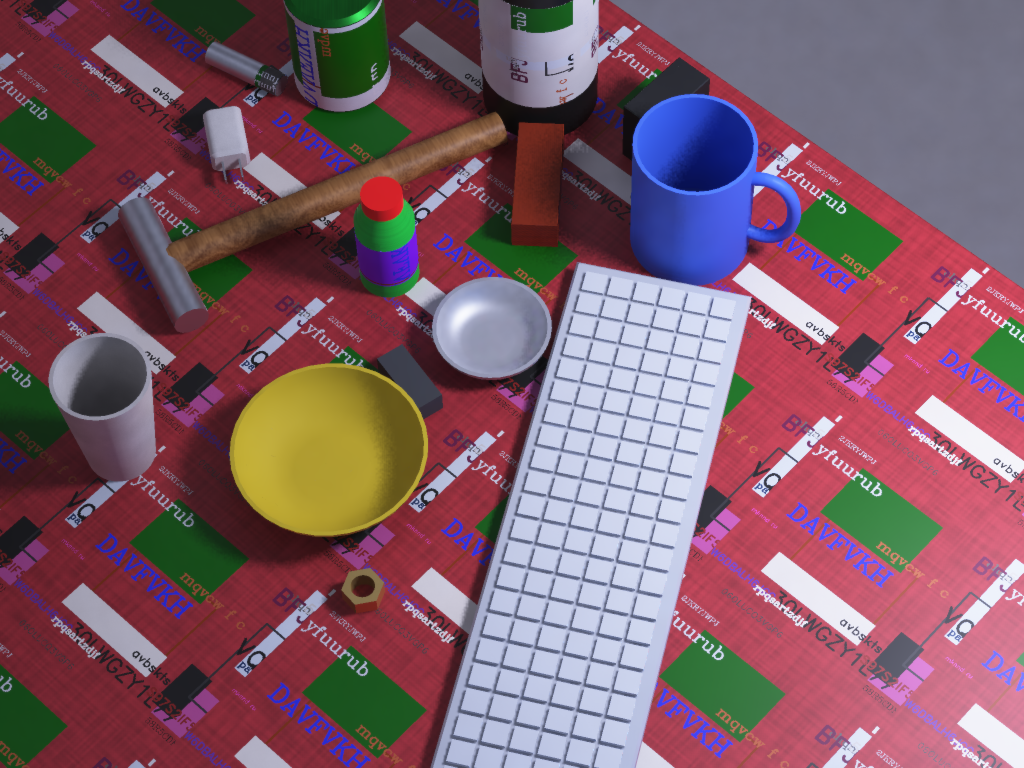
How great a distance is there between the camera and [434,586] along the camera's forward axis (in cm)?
186.4

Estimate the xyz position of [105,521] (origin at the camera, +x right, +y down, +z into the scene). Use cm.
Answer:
(-28.4, 9.6, 189.6)

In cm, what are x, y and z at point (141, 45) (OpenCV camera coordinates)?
(-28.9, -26.4, 211.5)

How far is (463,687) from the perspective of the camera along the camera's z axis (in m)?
1.809

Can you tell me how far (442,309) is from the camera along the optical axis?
1.958 metres

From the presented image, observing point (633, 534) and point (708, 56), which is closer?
point (633, 534)

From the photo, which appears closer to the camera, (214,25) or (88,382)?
(88,382)

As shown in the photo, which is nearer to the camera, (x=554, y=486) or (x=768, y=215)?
(x=554, y=486)

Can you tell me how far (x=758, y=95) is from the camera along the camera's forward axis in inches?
122.02

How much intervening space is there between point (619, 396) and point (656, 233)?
0.123m

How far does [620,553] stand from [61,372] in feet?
1.316

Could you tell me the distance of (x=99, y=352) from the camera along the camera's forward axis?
1.867m

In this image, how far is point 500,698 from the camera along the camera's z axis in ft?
5.908

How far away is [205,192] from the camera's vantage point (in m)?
2.041

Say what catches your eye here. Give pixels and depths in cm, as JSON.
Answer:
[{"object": "keyboard", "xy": [596, 527], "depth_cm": 187.0}, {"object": "plug", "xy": [226, 139], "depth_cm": 203.7}]

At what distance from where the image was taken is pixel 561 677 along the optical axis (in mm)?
1808

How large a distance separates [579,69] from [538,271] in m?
0.153

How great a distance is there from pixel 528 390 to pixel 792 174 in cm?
27.3
